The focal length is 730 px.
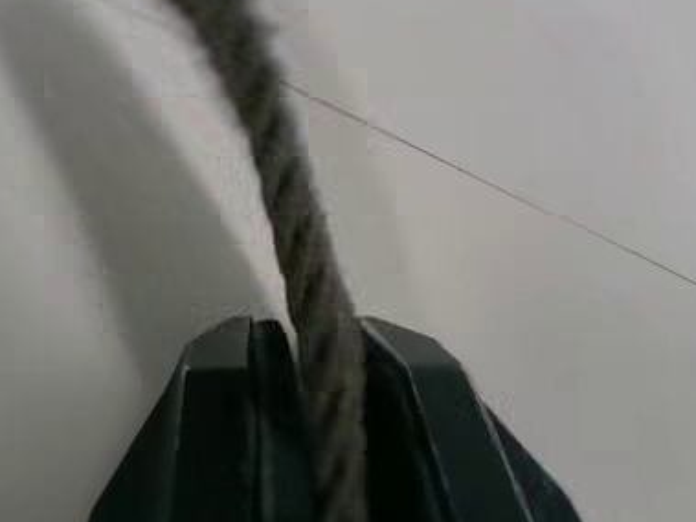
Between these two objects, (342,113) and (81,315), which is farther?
(342,113)

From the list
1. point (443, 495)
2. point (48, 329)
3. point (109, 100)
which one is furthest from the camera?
point (109, 100)

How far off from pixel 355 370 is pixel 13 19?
85 millimetres

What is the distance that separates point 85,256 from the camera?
0.096 m

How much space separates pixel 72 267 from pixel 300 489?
0.049 m

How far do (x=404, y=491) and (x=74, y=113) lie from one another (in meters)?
0.077

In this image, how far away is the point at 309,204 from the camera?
10.4 cm

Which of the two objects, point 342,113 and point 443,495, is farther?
point 342,113

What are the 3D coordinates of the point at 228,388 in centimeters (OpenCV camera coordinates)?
(-1.1, 1.2, 6.4)

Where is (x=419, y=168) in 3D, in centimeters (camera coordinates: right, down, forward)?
(1.1, -1.4, 11.5)

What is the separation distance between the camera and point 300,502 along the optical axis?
6.3cm

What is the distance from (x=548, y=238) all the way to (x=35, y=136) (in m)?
0.080

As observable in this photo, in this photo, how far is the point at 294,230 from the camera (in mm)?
100

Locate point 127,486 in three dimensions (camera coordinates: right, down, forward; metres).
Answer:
(-0.019, 0.019, 0.059)

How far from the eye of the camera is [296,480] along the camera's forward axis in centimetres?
6.4

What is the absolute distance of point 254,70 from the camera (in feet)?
0.373

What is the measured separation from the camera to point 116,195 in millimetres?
102

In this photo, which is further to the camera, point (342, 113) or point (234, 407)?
point (342, 113)

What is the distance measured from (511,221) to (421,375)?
0.176 ft

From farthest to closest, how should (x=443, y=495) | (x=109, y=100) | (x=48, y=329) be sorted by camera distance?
(x=109, y=100) > (x=48, y=329) > (x=443, y=495)

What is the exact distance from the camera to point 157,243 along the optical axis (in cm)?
9.8

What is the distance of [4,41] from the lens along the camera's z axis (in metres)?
0.113

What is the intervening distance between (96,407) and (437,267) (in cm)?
5.1
